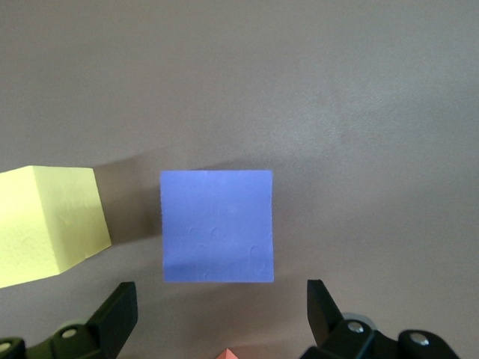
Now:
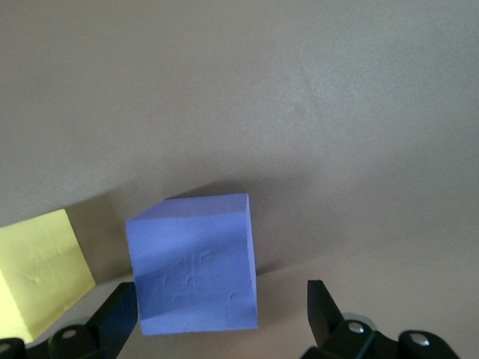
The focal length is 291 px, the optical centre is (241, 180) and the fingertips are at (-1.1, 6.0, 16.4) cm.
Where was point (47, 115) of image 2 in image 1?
[90, 80]
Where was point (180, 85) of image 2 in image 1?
[216, 66]
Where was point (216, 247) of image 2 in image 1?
[241, 201]
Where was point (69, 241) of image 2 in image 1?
[93, 198]
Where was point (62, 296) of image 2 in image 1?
[85, 244]
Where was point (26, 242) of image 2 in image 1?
[61, 186]
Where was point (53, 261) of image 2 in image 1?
[80, 211]
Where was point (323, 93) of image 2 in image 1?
[344, 87]
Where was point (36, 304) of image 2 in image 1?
[64, 243]
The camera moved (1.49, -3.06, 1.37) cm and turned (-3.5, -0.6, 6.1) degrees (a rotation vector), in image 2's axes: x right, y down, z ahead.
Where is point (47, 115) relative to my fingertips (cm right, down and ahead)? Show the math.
In image 1: (90, 80)
Lens distortion: small
Without the rotation = (90, 80) rotated by (3.5, 0.6, -6.1) degrees = (80, 77)
Parallax in y = 77 − 115 = -38 px
Pixels from centre = 77 − 180 = -103 px
Depth = (focal length × move down − pixels from centre × move ahead) / parallax = (291 × (-3.06) − (-103) × 1.37) / (-38) = (-890.46 − (-141.11)) / (-38) = -749.35 / (-38) = 19.7 cm
Right of the camera ≈ -13.3 cm
Down from the camera ≈ -4.5 cm
From the fingertips = (right, down, depth) − fingertips = (-13.3, -4.5, 19.7) − (-1.1, 6.0, 16.4) = (-12.2, -10.5, 3.3) cm
Between the fingers? no
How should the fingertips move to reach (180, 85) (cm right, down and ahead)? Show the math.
In image 1: (216, 66)
Lens distortion: small
Without the rotation = (216, 66) rotated by (3.5, 0.6, -6.1) degrees = (205, 48)
Parallax in y = 48 − 85 = -37 px
Pixels from centre = 48 − 180 = -132 px
Depth = (focal length × move down − pixels from centre × move ahead) / parallax = (291 × (-3.06) − (-132) × 1.37) / (-37) = (-890.46 − (-180.84)) / (-37) = -709.62 / (-37) = 19.2 cm
Right of the camera = (x − centre x) × depth / focal length = (180 − 241) × 19.2 / 291 = -4.0 cm
Down from the camera = (y − centre y) × depth / focal length = (85 − 180) × 19.2 / 291 = -6.3 cm
From the fingertips = (right, down, depth) − fingertips = (-4.0, -6.3, 19.2) − (-1.1, 6.0, 16.4) = (-2.9, -12.3, 2.8) cm
Between the fingers? no
